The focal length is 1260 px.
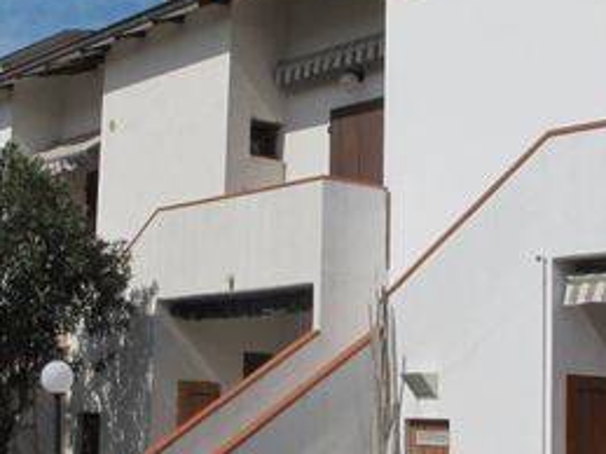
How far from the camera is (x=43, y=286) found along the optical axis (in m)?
18.6

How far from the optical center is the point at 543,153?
13.5 m

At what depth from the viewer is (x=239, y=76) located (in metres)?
20.6

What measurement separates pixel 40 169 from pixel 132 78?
13.1 feet

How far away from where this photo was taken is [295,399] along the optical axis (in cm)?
1446

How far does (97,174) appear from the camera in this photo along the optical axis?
25886mm

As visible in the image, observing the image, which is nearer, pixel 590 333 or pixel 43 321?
pixel 590 333

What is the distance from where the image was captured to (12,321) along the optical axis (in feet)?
60.9

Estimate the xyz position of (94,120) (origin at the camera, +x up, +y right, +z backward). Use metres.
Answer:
(2.18, -4.27, -26.00)

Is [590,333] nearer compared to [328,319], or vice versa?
[590,333]

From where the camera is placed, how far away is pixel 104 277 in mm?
19311

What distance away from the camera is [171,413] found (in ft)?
61.9

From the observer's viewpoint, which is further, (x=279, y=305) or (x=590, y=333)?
(x=279, y=305)

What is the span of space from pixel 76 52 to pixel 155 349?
742 centimetres

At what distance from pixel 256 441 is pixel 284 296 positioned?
11.2ft

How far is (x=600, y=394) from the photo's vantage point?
536 inches

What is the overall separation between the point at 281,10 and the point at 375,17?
2171 millimetres

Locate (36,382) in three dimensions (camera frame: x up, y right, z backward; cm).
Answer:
(-245, -420, -1985)

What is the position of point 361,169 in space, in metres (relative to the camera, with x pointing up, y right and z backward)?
(0.88, 0.90, -19.38)

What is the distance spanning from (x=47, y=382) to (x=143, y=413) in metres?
2.15

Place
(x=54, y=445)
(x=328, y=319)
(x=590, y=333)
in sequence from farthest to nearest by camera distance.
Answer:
(x=54, y=445) > (x=328, y=319) > (x=590, y=333)

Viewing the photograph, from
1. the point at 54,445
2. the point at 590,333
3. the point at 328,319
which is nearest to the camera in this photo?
the point at 590,333

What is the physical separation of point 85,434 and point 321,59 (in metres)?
7.16
